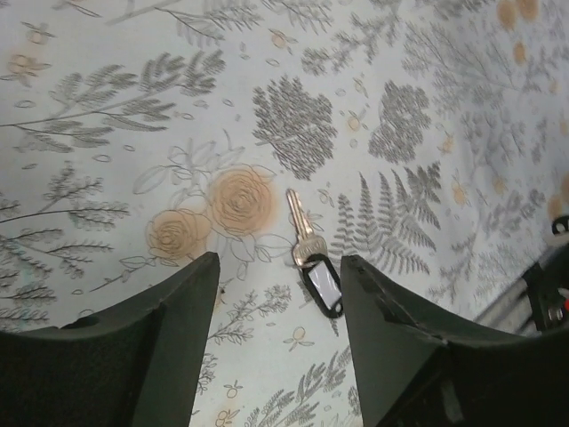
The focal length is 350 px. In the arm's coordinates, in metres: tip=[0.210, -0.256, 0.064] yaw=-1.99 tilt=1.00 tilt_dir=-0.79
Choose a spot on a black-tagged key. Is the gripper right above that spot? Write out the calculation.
Black-tagged key: at (321, 279)
Where the gripper would land: (232, 252)
Gap right in the image ≈ 0.060 m
Gap up in the image ≈ -0.018 m
Image right, in the arm's axes = (cos(yaw), sin(yaw)) = (cos(-1.99), sin(-1.99)) = (-0.407, -0.913)
Image up, in the arm's axes = (-sin(yaw), cos(yaw)) = (0.913, -0.407)
Move = gap right × image right + gap up × image up = 0.060 × (-0.407, -0.913) + (-0.018) × (0.913, -0.407) = (-0.041, -0.047) m
Target = tip + move = (0.210, -0.256) + (-0.041, -0.047) = (0.169, -0.303) m
Distance to move = √((-0.041)² + (-0.047)²) = 0.062 m
Lined up (within 0.02 m)? 0.062 ≥ 0.02, so no
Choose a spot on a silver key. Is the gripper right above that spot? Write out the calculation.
Silver key: at (311, 244)
Where the gripper would land: (232, 252)
Gap right in the image ≈ 0.053 m
Gap up in the image ≈ 0.005 m
Image right, in the arm's axes = (cos(yaw), sin(yaw)) = (cos(-1.99), sin(-1.99)) = (-0.407, -0.913)
Image up, in the arm's axes = (-sin(yaw), cos(yaw)) = (0.913, -0.407)
Move = gap right × image right + gap up × image up = 0.053 × (-0.407, -0.913) + 0.005 × (0.913, -0.407) = (-0.017, -0.050) m
Target = tip + move = (0.210, -0.256) + (-0.017, -0.050) = (0.193, -0.306) m
Distance to move = √((-0.017)² + (-0.050)²) = 0.053 m
Lined up (within 0.02 m)? 0.053 ≥ 0.02, so no
